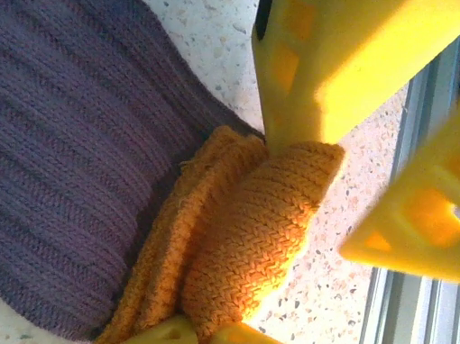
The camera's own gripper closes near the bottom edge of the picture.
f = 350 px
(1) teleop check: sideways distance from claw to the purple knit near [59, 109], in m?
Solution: Approximately 0.038 m to the left.
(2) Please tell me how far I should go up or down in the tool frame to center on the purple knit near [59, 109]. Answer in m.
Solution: Go 0.055 m up.
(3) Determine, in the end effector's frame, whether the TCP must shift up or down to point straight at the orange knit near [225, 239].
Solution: The gripper should go up.
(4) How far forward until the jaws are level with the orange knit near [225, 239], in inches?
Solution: Around 0.2 in forward.
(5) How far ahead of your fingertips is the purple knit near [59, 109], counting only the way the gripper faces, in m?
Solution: Still 0.024 m.
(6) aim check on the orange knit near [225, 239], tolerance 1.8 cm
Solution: No
